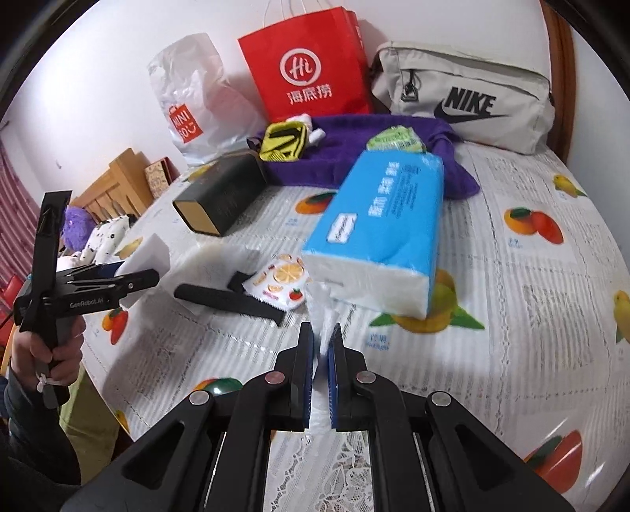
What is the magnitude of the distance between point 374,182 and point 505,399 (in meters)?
0.195

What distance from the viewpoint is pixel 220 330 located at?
0.201m

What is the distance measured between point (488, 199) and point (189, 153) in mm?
643

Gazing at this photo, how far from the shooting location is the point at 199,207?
0.851 ft

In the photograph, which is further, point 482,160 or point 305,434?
point 482,160

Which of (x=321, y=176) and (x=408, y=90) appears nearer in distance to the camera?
(x=321, y=176)

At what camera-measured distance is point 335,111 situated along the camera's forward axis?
0.421 m

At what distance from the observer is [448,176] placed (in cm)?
22.7

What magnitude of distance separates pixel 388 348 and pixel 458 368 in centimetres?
5.3

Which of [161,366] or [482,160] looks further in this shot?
[482,160]

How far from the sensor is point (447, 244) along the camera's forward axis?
0.665ft

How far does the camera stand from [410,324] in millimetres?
165

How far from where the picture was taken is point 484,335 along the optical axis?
5.61 inches

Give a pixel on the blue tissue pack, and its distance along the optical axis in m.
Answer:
(378, 232), 0.152 m

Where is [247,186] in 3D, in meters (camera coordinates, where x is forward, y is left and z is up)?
(0.311, 0.100, 0.113)

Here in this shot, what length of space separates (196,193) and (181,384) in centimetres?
21.9

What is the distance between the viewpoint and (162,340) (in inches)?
8.20

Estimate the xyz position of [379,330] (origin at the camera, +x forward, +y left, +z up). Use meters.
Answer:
(0.169, -0.043, -0.045)
